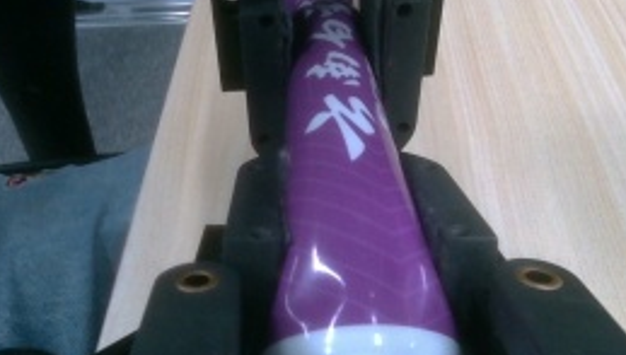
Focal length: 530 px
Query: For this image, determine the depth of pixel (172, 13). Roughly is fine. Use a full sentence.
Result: From where the picture was taken, pixel (172, 13) is about 129 cm away.
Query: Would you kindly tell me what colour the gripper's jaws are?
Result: The gripper's jaws are black.
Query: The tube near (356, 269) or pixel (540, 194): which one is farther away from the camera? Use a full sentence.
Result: Comparing the tube near (356, 269) with pixel (540, 194), the object at greater depth is pixel (540, 194).
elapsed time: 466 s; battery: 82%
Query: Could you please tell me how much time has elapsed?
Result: The elapsed time is 466 s.
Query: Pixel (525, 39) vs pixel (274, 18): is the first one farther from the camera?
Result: yes
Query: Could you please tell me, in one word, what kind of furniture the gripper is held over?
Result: Table
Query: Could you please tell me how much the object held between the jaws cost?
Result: I'm sorry, but the photo doesn't show what the object cost.
